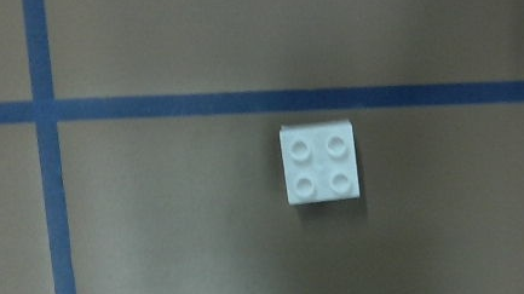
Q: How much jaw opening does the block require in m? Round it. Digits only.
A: 0.03
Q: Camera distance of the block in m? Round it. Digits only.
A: 0.24
